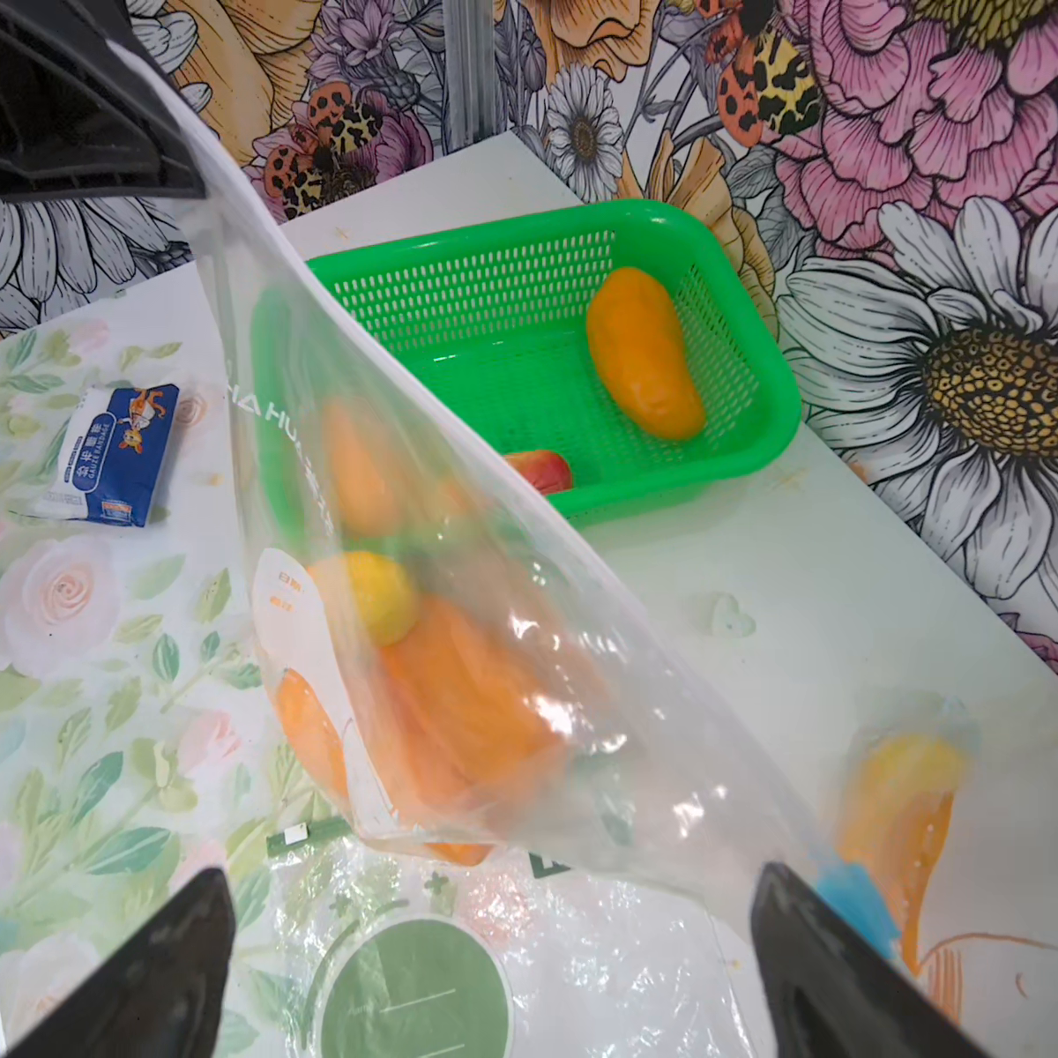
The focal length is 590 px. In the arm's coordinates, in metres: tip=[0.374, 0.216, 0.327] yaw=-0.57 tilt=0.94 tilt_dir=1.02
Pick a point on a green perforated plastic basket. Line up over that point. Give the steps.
Green perforated plastic basket: pixel (772, 393)
Going straight down, the gripper lands at: (501, 886)
Offset right in the image ≈ 0.189 m
Offset up in the image ≈ 0.287 m
Image right, in the arm's axes = (cos(yaw), sin(yaw)) = (cos(-0.57), sin(-0.57)) = (0.842, -0.540)
Image up, in the arm's axes = (-sin(yaw), cos(yaw)) = (0.540, 0.842)
Move = offset right × image right + offset up × image up = 0.189 × (0.842, -0.540) + 0.287 × (0.540, 0.842) = (0.314, 0.140) m
Target = tip + move = (0.374, 0.216) + (0.314, 0.140) = (0.688, 0.356) m
Distance to move = √(0.314² + 0.140²) = 0.344 m
Lined up before moving (within 0.02 m)? 0.344 ≥ 0.02, so no
